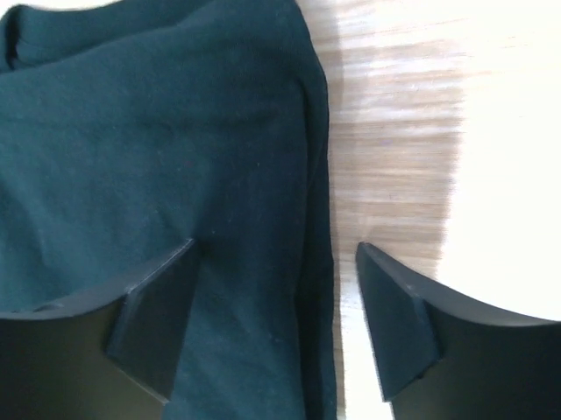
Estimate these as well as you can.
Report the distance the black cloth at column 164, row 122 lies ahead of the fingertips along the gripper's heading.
about 4 centimetres

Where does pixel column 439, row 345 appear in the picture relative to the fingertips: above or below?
below

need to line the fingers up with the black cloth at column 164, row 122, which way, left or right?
left

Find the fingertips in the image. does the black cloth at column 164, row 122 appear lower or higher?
higher

